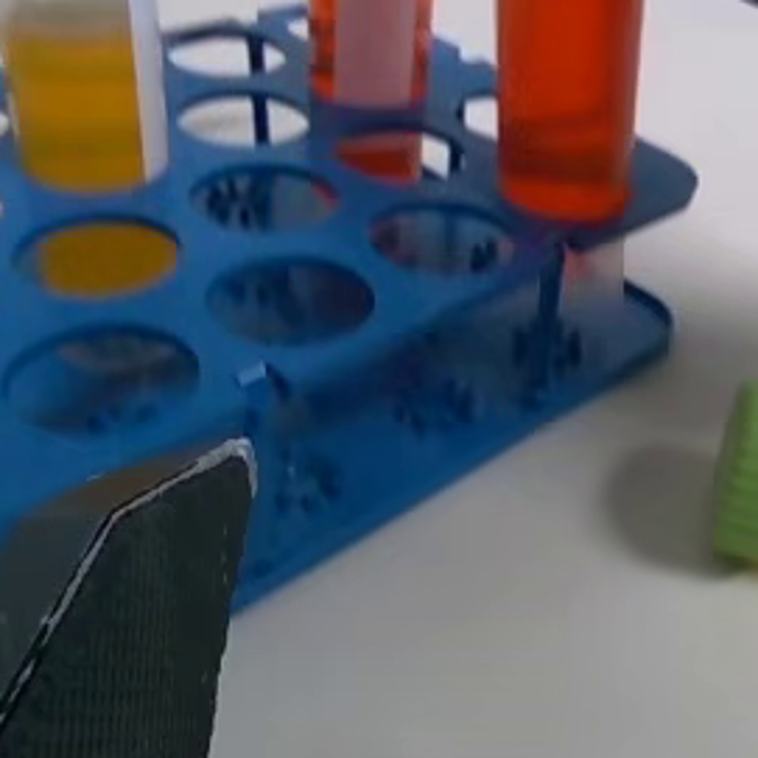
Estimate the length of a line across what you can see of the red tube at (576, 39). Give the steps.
True size ≈ 2.7 cm
Endpoints: (496, 39), (639, 39)
Size in pixels = 639 - 496 = 143 px
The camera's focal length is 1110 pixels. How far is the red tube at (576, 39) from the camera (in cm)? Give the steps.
Distance from the camera = focal length · true size / size in pixels = 1110 · 2.7 / 143 = 21.0 cm
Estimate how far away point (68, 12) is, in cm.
19.4
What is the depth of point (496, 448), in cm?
22.6
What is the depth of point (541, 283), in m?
0.22
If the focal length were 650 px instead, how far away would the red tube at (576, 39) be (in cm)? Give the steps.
Distance from the camera = focal length · true size / size in pixels = 650 · 2.7 / 143 = 12.3 cm
